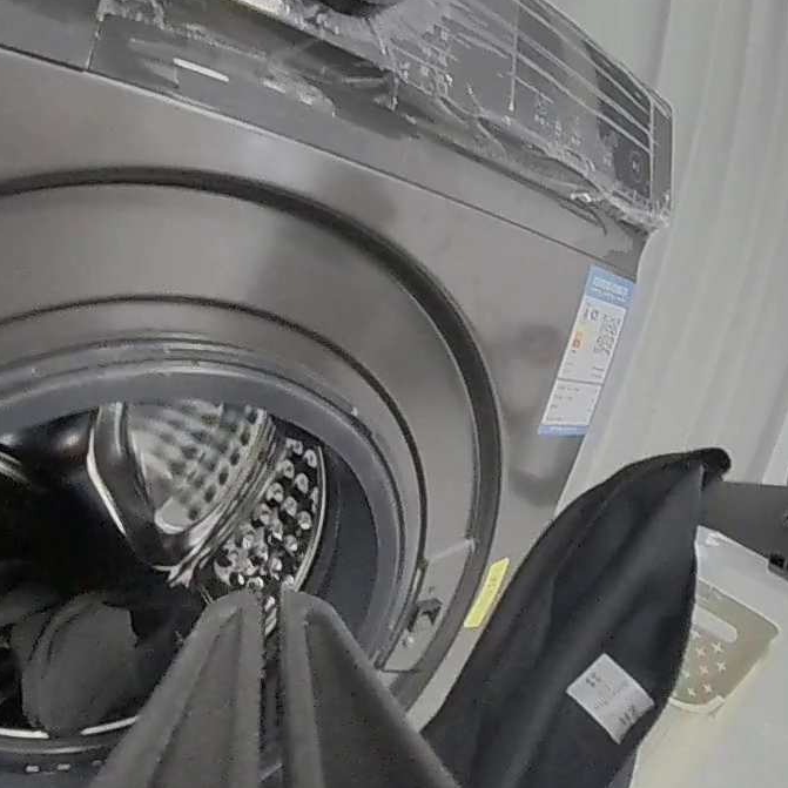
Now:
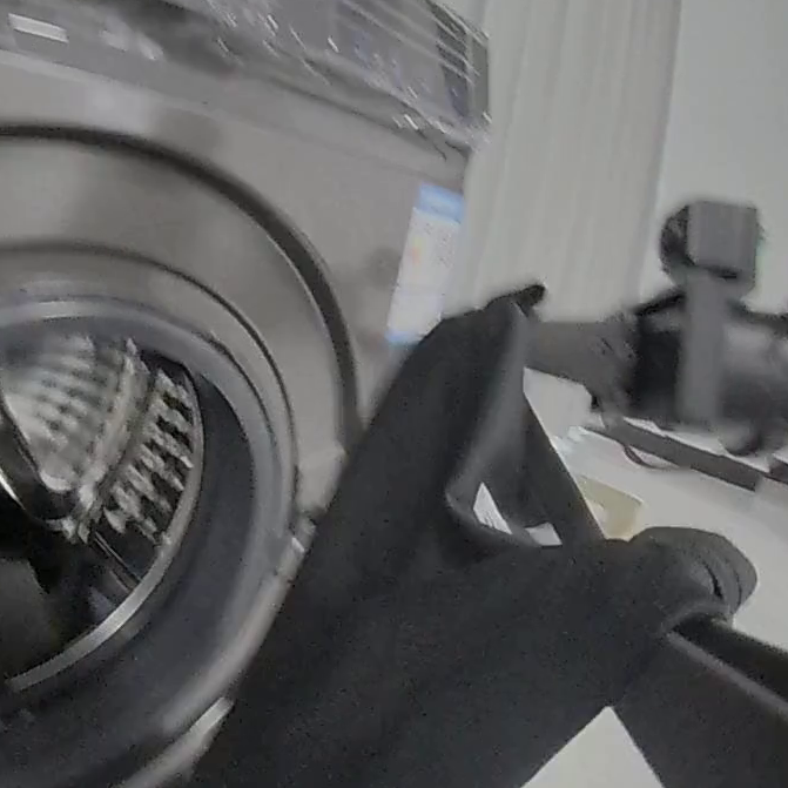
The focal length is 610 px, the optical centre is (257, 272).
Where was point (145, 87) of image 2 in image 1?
[308, 141]
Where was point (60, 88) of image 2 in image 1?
[220, 135]
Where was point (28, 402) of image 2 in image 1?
[152, 440]
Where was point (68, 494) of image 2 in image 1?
[179, 539]
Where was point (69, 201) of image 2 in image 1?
[216, 254]
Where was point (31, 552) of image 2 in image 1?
[131, 598]
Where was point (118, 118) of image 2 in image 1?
[276, 171]
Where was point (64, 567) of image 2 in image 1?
[163, 615]
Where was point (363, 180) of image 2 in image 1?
[531, 254]
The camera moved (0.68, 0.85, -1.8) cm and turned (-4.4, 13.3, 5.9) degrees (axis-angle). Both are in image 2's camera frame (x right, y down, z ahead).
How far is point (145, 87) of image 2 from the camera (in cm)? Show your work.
Match in image 1: (308, 141)
Lens distortion: small
Without the rotation = (308, 141) rotated by (4.4, -13.3, -5.9) degrees = (149, 92)
Parallax in y = 92 - 87 = 5 px, too small to triangulate
Depth by eye: about 24.8 cm
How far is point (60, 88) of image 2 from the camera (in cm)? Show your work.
Match in image 1: (220, 135)
Lens distortion: too large to triangulate
Depth by eye: about 22.5 cm
